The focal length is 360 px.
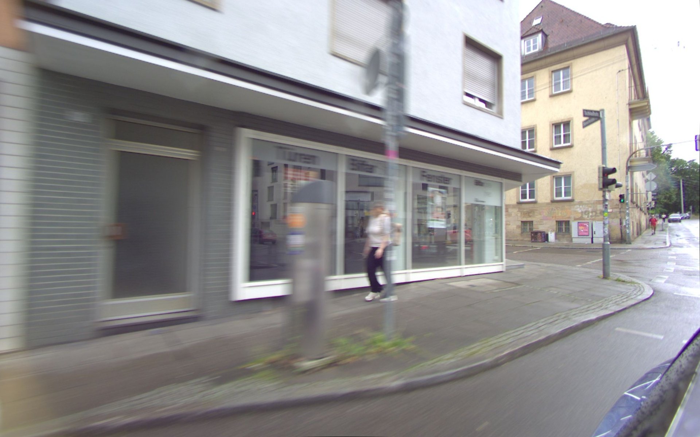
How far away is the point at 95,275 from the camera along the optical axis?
4205mm

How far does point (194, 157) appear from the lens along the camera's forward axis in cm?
523

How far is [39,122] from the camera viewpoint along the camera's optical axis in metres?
3.95

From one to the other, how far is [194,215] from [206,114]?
4.52 ft

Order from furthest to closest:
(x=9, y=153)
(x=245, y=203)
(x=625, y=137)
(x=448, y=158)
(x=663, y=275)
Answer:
1. (x=625, y=137)
2. (x=663, y=275)
3. (x=448, y=158)
4. (x=245, y=203)
5. (x=9, y=153)

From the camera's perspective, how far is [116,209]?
15.3 feet

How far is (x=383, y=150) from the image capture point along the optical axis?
23.1ft

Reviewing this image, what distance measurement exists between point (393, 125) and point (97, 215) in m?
3.63

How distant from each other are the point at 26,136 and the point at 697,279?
13641 mm

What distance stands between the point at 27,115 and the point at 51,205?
956mm

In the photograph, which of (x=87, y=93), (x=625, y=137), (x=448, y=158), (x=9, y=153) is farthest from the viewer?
(x=625, y=137)

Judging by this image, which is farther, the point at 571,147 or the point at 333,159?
the point at 571,147

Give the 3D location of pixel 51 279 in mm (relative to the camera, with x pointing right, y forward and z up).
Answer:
(-3228, 3979, -695)

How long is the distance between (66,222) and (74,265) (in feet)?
1.55

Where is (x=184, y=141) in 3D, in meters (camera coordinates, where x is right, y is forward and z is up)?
(-2.28, 5.14, 1.00)

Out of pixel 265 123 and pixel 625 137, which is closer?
pixel 265 123

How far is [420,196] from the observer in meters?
10.3

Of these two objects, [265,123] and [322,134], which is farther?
[322,134]

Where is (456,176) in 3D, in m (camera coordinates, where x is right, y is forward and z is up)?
(2.58, 8.42, 0.86)

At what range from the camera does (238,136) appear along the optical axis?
17.3ft

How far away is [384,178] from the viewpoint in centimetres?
770

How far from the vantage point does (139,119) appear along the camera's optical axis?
478cm

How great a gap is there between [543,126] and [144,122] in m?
28.8
